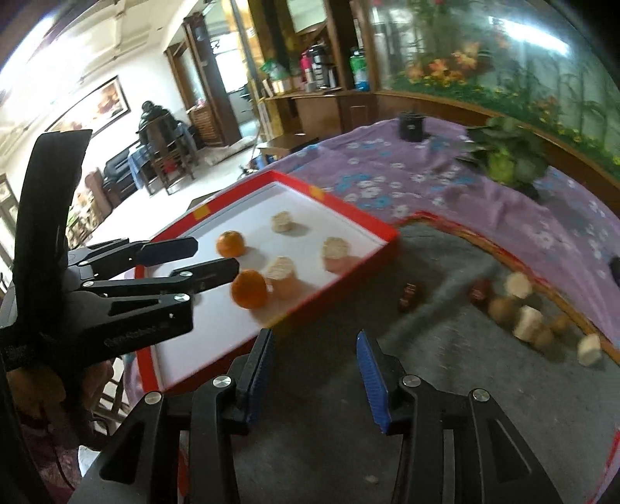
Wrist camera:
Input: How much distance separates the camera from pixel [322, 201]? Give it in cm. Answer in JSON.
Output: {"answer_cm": 29.0}
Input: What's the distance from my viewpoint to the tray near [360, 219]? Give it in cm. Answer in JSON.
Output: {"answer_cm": 24.2}
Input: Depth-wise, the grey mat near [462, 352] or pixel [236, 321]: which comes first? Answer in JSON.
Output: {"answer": "grey mat near [462, 352]"}
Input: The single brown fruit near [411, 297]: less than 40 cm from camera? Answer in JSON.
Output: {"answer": true}
